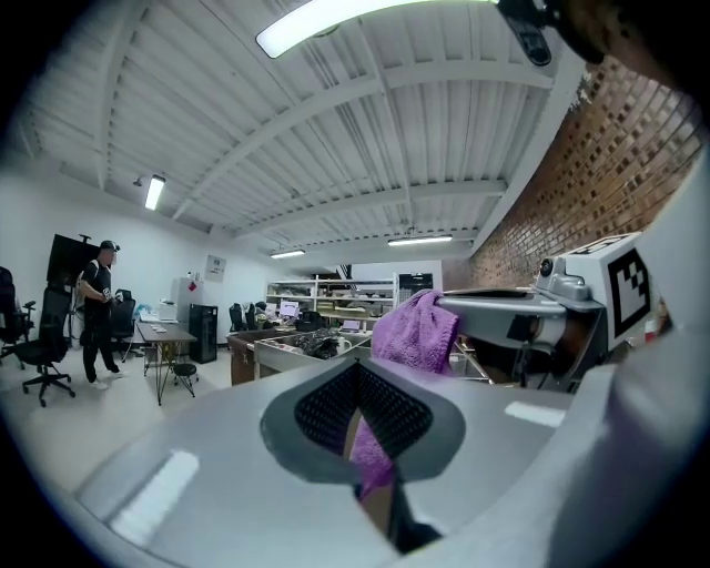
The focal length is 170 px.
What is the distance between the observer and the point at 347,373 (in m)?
0.087

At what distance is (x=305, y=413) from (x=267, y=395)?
18 mm

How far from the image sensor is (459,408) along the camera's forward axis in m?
0.050

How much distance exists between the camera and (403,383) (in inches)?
2.80

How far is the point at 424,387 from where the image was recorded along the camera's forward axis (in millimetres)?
66

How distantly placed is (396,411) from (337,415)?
3.4 cm

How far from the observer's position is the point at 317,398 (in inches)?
2.55

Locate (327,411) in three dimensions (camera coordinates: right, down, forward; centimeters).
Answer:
(-1.7, 7.4, 7.0)

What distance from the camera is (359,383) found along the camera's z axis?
0.308 feet

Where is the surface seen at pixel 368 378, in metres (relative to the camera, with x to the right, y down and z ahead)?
(0.004, 0.064, 0.087)

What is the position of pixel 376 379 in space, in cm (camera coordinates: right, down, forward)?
(0.8, 6.2, 8.2)

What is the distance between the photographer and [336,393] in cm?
7.7

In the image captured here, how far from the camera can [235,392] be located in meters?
0.053

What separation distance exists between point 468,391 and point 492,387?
12mm

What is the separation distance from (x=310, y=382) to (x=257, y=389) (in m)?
0.025

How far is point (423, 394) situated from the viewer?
0.062 metres

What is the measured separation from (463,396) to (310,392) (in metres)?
0.068
